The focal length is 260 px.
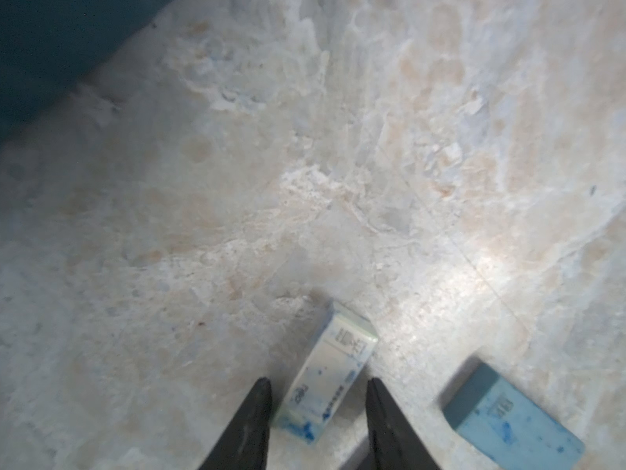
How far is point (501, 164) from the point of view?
0.090 meters

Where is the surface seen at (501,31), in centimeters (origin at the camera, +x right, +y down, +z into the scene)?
(6.2, -6.3, 8.6)

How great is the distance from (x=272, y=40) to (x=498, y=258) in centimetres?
10.4

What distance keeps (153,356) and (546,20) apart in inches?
6.78

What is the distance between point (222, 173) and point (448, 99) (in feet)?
0.261

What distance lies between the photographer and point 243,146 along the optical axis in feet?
0.291

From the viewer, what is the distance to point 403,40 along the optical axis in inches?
3.37

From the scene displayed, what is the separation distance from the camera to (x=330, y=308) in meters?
0.091

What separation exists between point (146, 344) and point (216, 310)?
0.091 feet

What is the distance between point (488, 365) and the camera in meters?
0.097

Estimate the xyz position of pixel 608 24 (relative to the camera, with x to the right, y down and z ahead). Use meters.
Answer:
(0.099, -0.066, 0.086)

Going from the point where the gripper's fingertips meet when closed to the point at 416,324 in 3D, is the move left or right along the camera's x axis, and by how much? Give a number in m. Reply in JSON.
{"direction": "right", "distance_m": 0.035}

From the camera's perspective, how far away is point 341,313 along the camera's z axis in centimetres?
8.6

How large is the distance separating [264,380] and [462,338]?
0.074 m

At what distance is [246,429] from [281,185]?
6.7cm

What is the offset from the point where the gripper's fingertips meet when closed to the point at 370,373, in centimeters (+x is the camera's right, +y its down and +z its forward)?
(1.8, -0.3, 0.3)

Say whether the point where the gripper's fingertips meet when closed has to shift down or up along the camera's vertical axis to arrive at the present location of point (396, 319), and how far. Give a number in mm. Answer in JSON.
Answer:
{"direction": "up", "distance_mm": 23}

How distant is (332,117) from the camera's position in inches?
3.46

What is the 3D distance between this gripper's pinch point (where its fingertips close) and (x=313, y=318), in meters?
0.024

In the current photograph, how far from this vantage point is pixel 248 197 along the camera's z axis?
0.296 ft

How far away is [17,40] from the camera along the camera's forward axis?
0.059 metres

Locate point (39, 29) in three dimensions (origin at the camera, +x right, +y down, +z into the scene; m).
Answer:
(-0.060, -0.042, 0.061)
